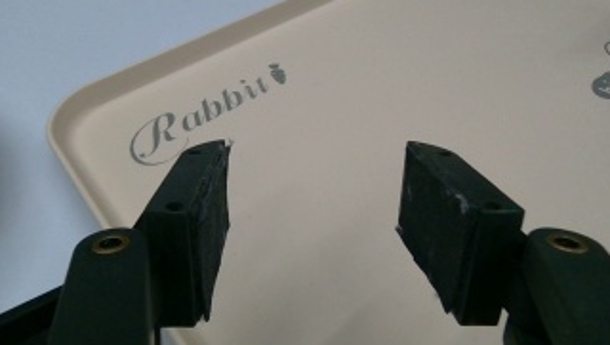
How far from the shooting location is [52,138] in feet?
0.624

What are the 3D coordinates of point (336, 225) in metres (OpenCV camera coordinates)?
(0.013, 0.022, 0.174)

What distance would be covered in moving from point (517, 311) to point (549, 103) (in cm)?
18.9

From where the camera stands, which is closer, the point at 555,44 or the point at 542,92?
the point at 542,92

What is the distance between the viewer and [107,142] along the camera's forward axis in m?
0.205

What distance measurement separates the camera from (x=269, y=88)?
0.233 m

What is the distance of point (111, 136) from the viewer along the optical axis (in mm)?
208

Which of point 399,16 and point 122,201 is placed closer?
point 122,201

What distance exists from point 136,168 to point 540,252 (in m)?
0.173

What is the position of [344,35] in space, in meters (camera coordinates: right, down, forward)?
(0.025, -0.088, 0.268)

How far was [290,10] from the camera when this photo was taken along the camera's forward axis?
27.8 centimetres

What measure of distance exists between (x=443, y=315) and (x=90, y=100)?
19.9 cm

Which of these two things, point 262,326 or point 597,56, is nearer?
point 262,326

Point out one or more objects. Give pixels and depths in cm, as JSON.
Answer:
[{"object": "tray", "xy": [344, 260], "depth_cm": 16.3}]

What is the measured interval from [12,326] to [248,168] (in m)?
0.134

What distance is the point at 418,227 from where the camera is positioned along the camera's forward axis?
0.327ft

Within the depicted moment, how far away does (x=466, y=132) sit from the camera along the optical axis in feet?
0.695

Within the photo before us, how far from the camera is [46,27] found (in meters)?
0.272
